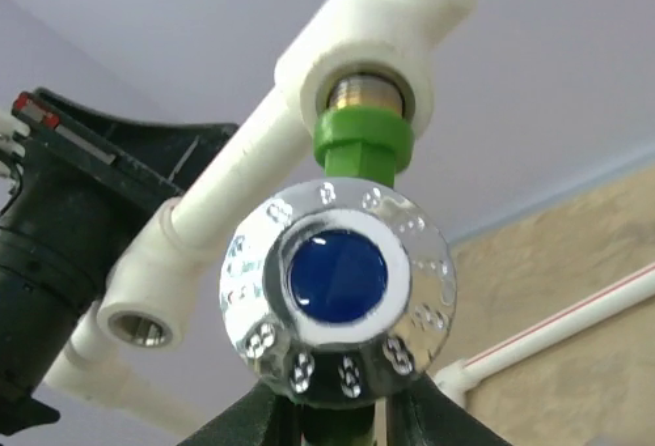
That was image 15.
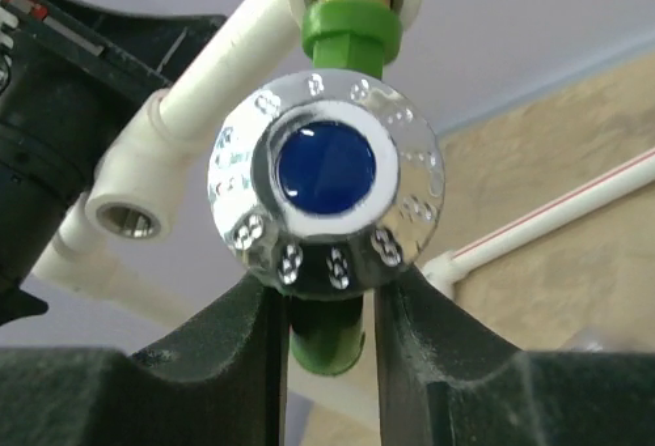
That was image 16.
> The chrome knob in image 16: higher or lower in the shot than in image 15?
higher
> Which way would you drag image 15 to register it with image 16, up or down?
up
